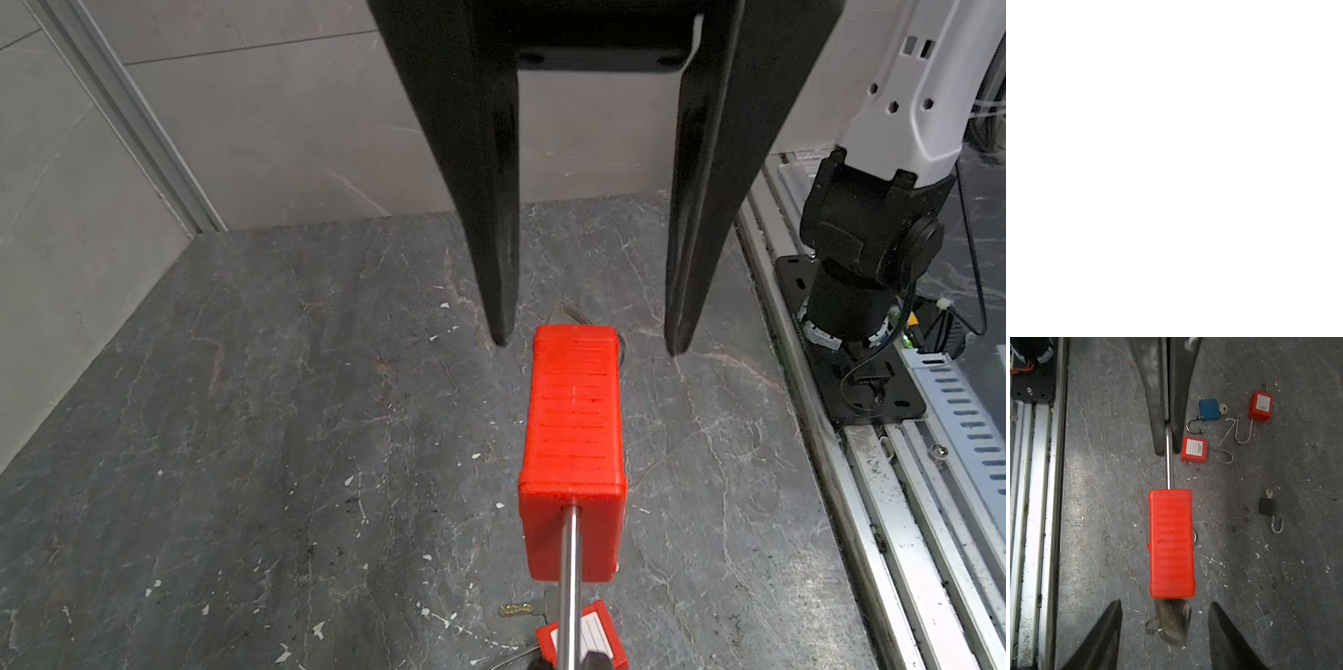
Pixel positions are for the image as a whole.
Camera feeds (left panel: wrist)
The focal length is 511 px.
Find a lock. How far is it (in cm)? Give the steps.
Position in the image: (574, 415)
Edge pixels: (524, 453), (623, 453)
Span in the image = 623 - 524 = 99 px
Physical span: about 1.9 cm
Distance = focal length * physical span / span in the image = 511 * 1.9 / 99 = 9.8 cm
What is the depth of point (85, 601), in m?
0.374
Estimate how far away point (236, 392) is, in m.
0.498
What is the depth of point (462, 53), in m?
0.098
